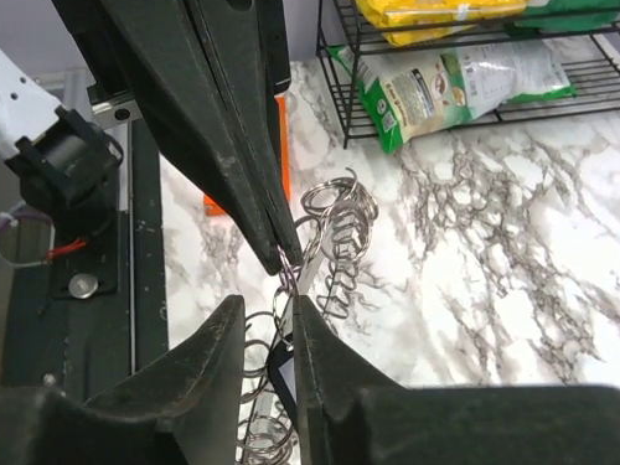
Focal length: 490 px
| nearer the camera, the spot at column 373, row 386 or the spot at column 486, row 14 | spot at column 373, row 386 |
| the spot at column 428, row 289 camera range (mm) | 528 |
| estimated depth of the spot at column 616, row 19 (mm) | 575 |
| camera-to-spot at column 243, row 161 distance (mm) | 144 |
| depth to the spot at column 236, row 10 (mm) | 136 |
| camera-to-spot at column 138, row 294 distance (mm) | 513 |
